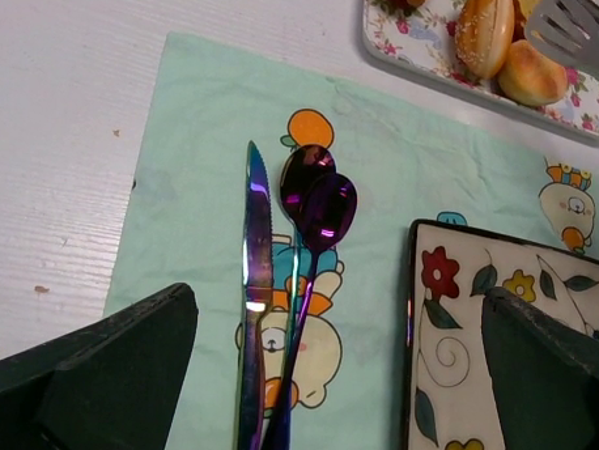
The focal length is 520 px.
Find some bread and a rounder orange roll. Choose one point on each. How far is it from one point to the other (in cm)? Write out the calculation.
Bread: at (485, 28), depth ≈ 42.2 cm
Rounder orange roll: at (531, 73), depth ≈ 44.5 cm
Difference in the image plane ≈ 5.5 cm
Depth difference = 44.5 − 42.2 = 2.3 cm
Straight-line distance = √(difference in the image plane² + depth difference²) = √(5.5² + 2.3²) = 6.0 cm
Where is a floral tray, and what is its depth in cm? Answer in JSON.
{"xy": [385, 30], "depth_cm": 43.2}
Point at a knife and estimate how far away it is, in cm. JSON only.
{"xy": [256, 300], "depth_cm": 33.3}
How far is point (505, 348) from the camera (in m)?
0.126
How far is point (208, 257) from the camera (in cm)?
32.7
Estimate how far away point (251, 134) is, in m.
0.360
